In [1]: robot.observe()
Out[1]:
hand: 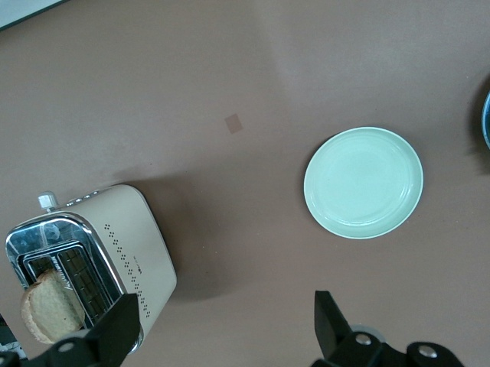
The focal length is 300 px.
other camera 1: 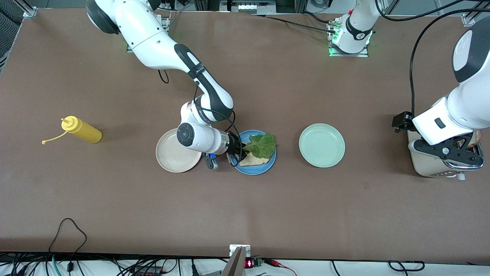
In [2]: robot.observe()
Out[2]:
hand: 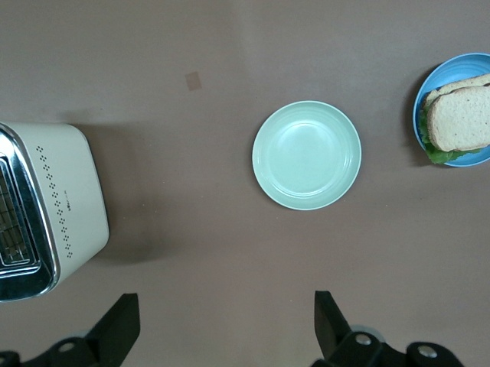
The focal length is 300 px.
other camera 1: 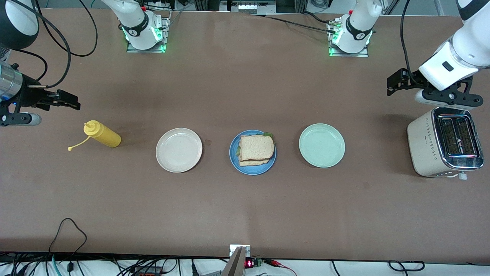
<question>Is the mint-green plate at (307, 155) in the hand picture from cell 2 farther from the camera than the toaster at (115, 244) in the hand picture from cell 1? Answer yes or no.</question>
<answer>yes</answer>
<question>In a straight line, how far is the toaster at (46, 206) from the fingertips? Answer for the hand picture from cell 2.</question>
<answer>0.354 m</answer>
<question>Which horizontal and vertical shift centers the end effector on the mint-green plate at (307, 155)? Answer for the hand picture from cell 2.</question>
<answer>0.121 m to the right; 0.086 m up</answer>
